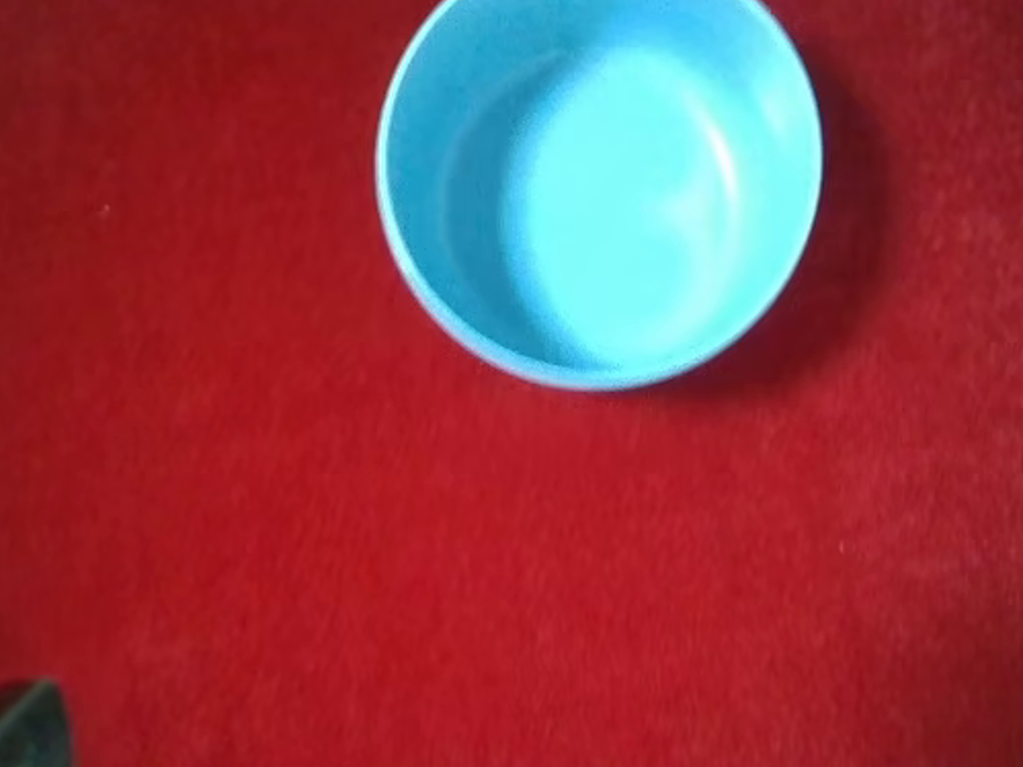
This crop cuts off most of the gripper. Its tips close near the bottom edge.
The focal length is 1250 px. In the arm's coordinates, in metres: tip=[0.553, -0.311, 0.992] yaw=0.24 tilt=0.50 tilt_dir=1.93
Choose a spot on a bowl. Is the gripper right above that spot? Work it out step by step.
Bowl: pixel (599, 165)
Spot straight below the gripper: (544, 623)
Error right in the image: about 0.017 m
Error up in the image: about 0.137 m
Image right, in the arm's axes = (cos(yaw), sin(yaw)) = (cos(0.24), sin(0.24)) = (0.971, 0.238)
Image up, in the arm's axes = (-sin(yaw), cos(yaw)) = (-0.238, 0.971)
Move = error right * image right + error up * image up = 0.017 * (0.971, 0.238) + 0.137 * (-0.238, 0.971) = (-0.016, 0.137) m
Target = tip + move = (0.553, -0.311) + (-0.016, 0.137) = (0.537, -0.174) m
Distance to move = sqrt((-0.016)^2 + 0.137^2) = 0.138 m
Lined up (within 0.02 m)? 0.138 >= 0.02, so no
